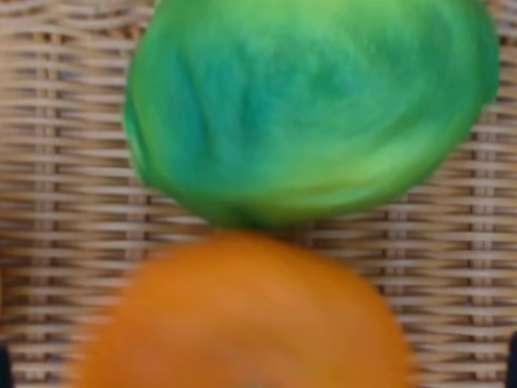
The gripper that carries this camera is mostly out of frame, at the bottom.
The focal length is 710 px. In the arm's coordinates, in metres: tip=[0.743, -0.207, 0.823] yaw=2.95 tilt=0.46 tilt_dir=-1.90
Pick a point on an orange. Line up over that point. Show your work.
Orange: at (244, 354)
Spot straight below the gripper: (251, 355)
Gap right in the image: about -0.001 m
Gap up in the image: about 0.000 m
Image right, in the arm's axes = (cos(yaw), sin(yaw)) = (cos(2.95), sin(2.95)) = (-0.982, 0.190)
Image up, in the arm's axes = (-sin(yaw), cos(yaw)) = (-0.190, -0.982)
Move = gap right * image right + gap up * image up = -0.001 * (-0.982, 0.190) + 0.000 * (-0.190, -0.982) = (0.001, 0.000) m
Target = tip + move = (0.743, -0.207) + (0.001, 0.000) = (0.744, -0.207) m
Distance to move = sqrt(0.001^2 + 0.000^2) = 0.001 m
Lined up to begin with (within 0.02 m)? 0.001 < 0.02, so yes
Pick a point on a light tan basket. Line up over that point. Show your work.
Light tan basket: at (5, 15)
Spot straight below the gripper: (251, 355)
Gap right in the image: about -0.061 m
Gap up in the image: about 0.084 m
Image right, in the arm's axes = (cos(yaw), sin(yaw)) = (cos(2.95), sin(2.95)) = (-0.982, 0.190)
Image up, in the arm's axes = (-sin(yaw), cos(yaw)) = (-0.190, -0.982)
Move = gap right * image right + gap up * image up = -0.061 * (-0.982, 0.190) + 0.084 * (-0.190, -0.982) = (0.044, -0.094) m
Target = tip + move = (0.743, -0.207) + (0.044, -0.094) = (0.787, -0.301) m
Distance to move = sqrt(0.044^2 + (-0.094)^2) = 0.104 m
Lined up to begin with (within 0.02 m)? 0.104 >= 0.02, so no
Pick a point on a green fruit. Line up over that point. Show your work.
Green fruit: at (310, 72)
Spot straight below the gripper: (251, 355)
Gap right in the image: about 0.012 m
Gap up in the image: about 0.056 m
Image right, in the arm's axes = (cos(yaw), sin(yaw)) = (cos(2.95), sin(2.95)) = (-0.982, 0.190)
Image up, in the arm's axes = (-sin(yaw), cos(yaw)) = (-0.190, -0.982)
Move = gap right * image right + gap up * image up = 0.012 * (-0.982, 0.190) + 0.056 * (-0.190, -0.982) = (-0.022, -0.053) m
Target = tip + move = (0.743, -0.207) + (-0.022, -0.053) = (0.721, -0.260) m
Distance to move = sqrt((-0.022)^2 + (-0.053)^2) = 0.057 m
Lined up to begin with (within 0.02 m)? 0.057 >= 0.02, so no
